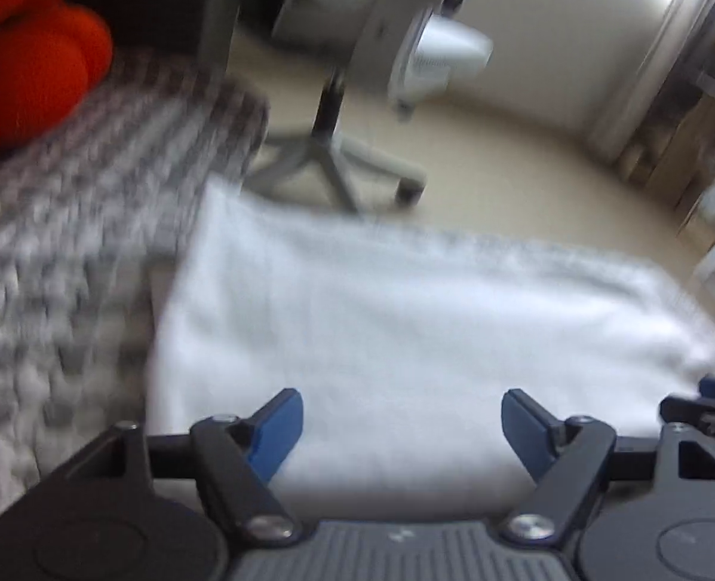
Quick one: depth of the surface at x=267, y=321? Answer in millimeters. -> 197mm
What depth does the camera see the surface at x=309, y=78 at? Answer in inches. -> 69.3in
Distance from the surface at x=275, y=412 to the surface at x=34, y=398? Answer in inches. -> 5.0in
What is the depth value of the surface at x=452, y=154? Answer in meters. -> 1.533m
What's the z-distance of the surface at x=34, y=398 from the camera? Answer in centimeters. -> 15.4cm
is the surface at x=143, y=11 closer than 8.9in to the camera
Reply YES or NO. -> NO
